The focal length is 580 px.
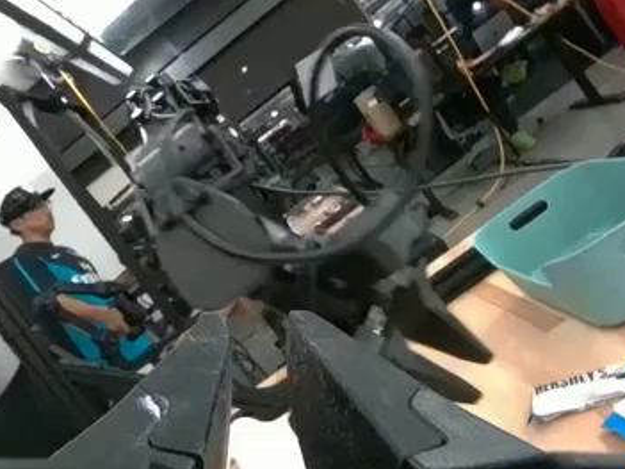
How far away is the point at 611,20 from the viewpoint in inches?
169.63

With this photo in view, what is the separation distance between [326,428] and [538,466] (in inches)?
1.76

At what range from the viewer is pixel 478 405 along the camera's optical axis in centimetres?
52.8

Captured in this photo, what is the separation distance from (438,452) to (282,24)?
5.12 meters

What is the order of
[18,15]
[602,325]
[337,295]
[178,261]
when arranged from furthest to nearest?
[18,15] → [602,325] → [337,295] → [178,261]

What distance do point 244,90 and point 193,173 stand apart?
4645 mm

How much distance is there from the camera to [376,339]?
1.180ft

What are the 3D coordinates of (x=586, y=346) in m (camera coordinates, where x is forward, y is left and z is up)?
(0.512, -0.220, -0.092)

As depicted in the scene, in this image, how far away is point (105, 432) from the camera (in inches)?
2.35

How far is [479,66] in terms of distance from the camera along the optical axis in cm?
446.9

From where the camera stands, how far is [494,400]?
0.52 meters

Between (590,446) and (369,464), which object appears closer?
(369,464)

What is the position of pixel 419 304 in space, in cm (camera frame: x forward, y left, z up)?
(40.2, -6.9, -4.6)

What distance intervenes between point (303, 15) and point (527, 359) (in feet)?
15.57

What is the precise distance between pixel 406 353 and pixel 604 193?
0.39 metres

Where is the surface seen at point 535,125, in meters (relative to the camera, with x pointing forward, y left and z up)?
(4.521, -1.581, 0.785)

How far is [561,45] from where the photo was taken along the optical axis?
14.700 ft

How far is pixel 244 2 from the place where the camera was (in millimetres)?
4850

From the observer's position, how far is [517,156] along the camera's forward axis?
421.8 cm

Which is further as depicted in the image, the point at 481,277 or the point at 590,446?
the point at 481,277

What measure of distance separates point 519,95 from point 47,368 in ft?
14.27

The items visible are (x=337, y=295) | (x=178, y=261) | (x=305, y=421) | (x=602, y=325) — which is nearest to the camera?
(x=305, y=421)
